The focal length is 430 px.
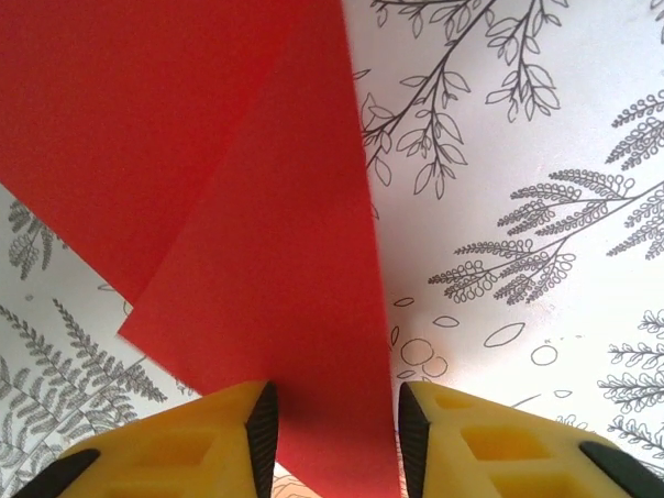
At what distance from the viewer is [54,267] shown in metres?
0.138

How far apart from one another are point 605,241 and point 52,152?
0.496 feet

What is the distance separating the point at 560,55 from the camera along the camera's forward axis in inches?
3.62

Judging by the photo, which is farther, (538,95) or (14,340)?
(14,340)

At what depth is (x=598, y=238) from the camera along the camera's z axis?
0.328ft

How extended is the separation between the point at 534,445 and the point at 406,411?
27mm

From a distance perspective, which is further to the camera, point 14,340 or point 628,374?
point 14,340

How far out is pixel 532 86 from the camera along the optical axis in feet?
0.311

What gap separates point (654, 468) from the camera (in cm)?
11.2

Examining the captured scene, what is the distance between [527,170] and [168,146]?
0.091m

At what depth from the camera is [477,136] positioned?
0.100 meters

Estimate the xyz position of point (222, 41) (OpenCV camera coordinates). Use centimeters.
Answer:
(-2.6, -4.9, 10.0)

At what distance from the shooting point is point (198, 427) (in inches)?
2.76

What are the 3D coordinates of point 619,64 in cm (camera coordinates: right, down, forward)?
(6.1, -3.9, 9.0)

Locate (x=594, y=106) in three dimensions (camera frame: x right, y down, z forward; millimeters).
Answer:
(58, -31, 93)

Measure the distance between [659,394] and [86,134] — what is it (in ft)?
0.546

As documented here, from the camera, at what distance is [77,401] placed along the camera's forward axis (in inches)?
5.94

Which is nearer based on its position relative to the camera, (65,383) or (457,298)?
(457,298)

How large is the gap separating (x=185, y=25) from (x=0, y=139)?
7.3cm

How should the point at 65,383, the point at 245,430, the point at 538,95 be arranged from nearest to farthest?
1. the point at 245,430
2. the point at 538,95
3. the point at 65,383

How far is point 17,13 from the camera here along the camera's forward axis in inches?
4.45

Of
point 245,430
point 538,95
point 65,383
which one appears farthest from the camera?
point 65,383

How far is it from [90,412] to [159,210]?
0.084 m
